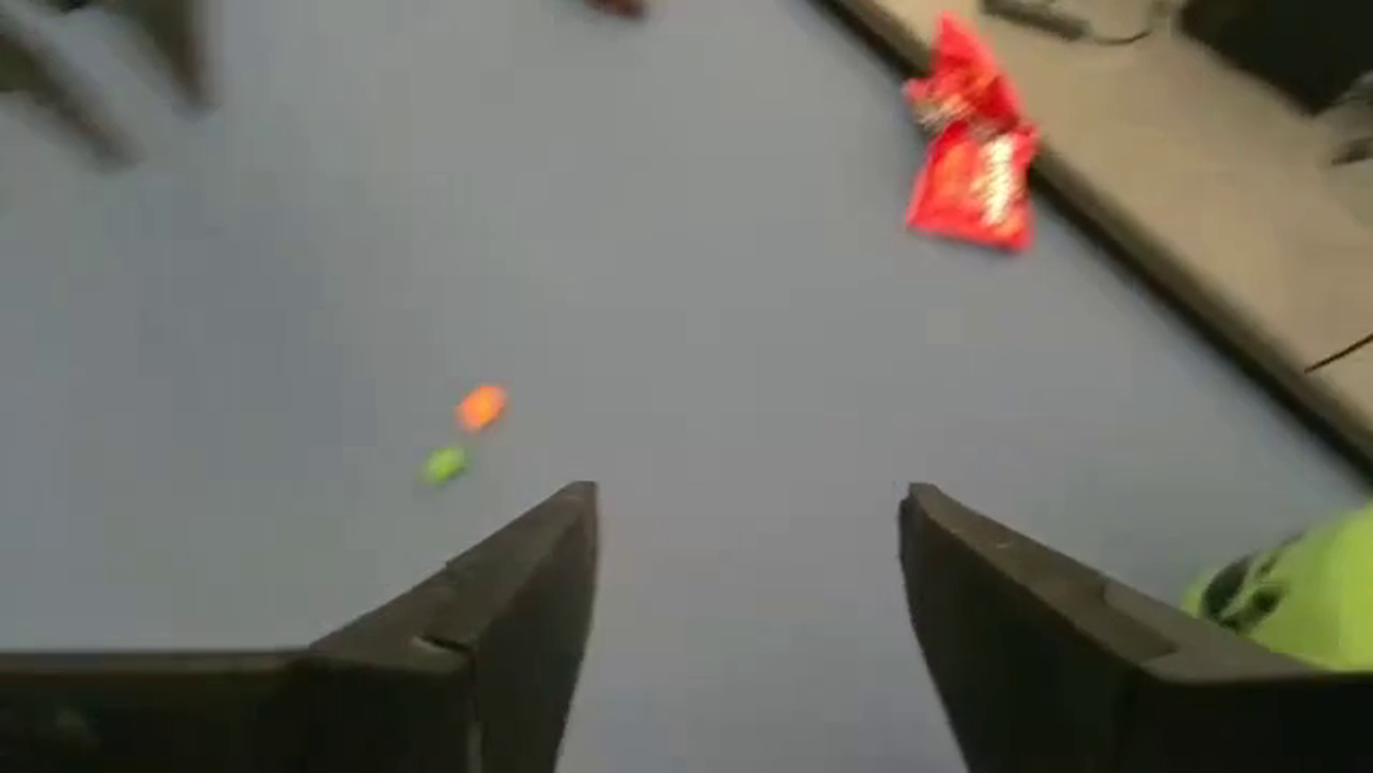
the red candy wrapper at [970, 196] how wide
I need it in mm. 64 millimeters, roughly.
